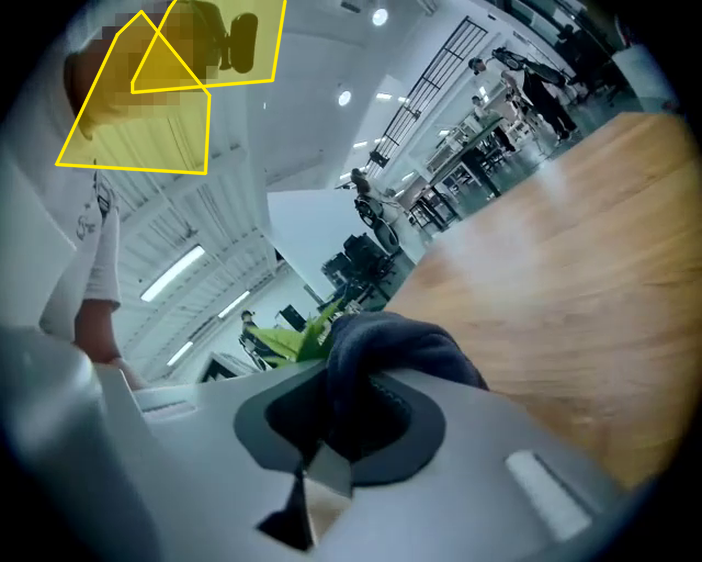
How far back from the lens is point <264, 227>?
307 cm
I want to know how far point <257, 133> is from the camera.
132 cm
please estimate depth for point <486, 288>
26 cm
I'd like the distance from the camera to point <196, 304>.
342 cm
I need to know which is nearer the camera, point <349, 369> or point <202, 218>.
Point <349, 369>
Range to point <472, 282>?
31 cm
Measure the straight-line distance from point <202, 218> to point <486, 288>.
306 cm
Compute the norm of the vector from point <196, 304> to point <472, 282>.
527 cm
